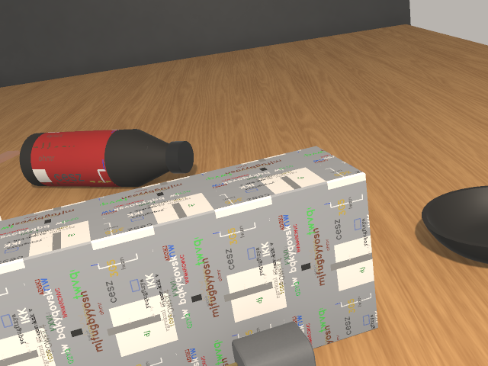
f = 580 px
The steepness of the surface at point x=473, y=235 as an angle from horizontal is 0 deg.
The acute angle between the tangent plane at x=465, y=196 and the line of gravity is 27 deg.
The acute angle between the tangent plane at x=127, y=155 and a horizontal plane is 69 deg.
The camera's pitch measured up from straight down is 70 deg.
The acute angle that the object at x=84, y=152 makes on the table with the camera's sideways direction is 23 deg.
